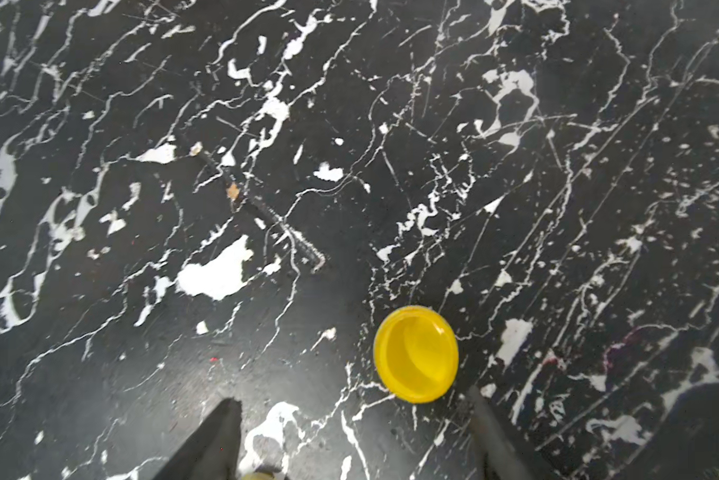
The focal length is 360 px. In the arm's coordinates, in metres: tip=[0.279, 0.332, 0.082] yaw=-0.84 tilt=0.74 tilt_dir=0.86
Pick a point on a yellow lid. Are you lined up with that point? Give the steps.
Yellow lid: at (417, 353)
Going straight down, the gripper lands at: (377, 376)
Gap right in the picture ~ 0.016 m
Gap up in the picture ~ 0.012 m
Picture right, in the arm's axes = (cos(yaw), sin(yaw)) = (cos(-0.84), sin(-0.84)) = (0.667, -0.745)
Picture up, in the arm's axes = (-sin(yaw), cos(yaw)) = (0.745, 0.667)
Move = gap right * picture right + gap up * picture up = 0.016 * (0.667, -0.745) + 0.012 * (0.745, 0.667) = (0.020, -0.004) m
Target = tip + move = (0.279, 0.332) + (0.020, -0.004) = (0.299, 0.328) m
Distance to move = sqrt(0.020**2 + (-0.004)**2) = 0.02040 m
Lined up (within 0.02 m)? 0.02040 >= 0.02, so no
